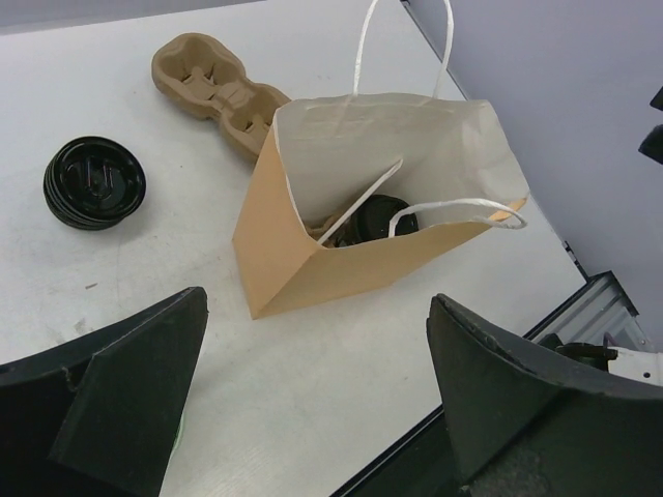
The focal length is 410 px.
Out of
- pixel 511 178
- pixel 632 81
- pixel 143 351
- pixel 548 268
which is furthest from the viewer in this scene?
pixel 548 268

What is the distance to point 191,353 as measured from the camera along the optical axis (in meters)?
0.13

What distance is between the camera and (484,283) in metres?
0.66

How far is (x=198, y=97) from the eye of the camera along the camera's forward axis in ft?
1.82

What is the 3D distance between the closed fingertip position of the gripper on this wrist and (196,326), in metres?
0.04

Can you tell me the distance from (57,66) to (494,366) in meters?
0.65

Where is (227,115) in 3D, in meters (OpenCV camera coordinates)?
(-0.133, -0.180, 0.530)

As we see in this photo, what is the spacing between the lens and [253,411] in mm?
476

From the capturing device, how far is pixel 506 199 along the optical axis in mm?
375

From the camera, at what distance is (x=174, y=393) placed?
12.0 cm

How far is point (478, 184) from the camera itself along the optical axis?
0.40m

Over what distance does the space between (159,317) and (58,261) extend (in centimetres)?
43.4

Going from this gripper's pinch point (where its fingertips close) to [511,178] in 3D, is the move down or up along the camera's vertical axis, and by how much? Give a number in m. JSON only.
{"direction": "up", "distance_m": 0.086}

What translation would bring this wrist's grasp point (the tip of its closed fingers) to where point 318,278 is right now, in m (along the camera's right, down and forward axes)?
(-0.005, 0.005, 0.222)

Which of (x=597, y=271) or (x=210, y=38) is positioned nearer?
(x=210, y=38)

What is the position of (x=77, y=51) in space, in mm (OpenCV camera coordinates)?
(-342, -274, 546)

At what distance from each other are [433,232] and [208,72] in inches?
16.75

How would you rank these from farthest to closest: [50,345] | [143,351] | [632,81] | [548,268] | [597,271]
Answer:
[597,271]
[548,268]
[632,81]
[50,345]
[143,351]

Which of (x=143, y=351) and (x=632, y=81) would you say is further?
(x=632, y=81)

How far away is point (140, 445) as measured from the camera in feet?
0.33

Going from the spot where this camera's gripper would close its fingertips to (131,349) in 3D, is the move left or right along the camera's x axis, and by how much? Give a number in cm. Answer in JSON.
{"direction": "left", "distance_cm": 4.1}

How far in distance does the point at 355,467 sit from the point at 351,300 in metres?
0.21

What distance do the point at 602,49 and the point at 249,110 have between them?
1.816ft

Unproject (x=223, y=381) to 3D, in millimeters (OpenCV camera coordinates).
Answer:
(-124, 150, 476)

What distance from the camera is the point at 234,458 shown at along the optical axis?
454 mm

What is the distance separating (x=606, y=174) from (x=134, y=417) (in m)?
0.81
